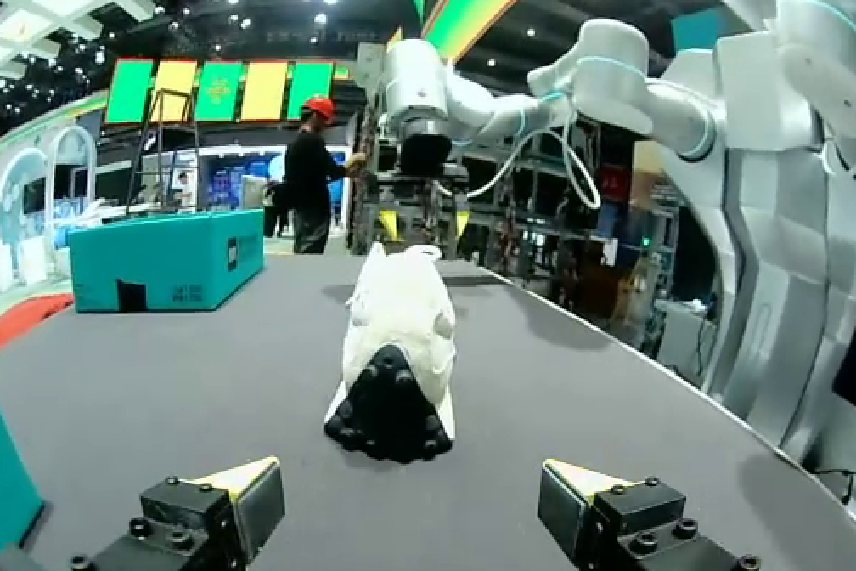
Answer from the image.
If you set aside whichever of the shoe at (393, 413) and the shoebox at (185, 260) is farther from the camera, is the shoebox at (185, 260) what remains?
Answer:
no
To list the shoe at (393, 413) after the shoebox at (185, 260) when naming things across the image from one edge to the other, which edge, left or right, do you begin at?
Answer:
left
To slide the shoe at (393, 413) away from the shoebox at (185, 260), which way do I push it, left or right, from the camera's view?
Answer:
right
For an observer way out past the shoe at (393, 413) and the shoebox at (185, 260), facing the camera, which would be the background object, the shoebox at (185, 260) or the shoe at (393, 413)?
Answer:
the shoe
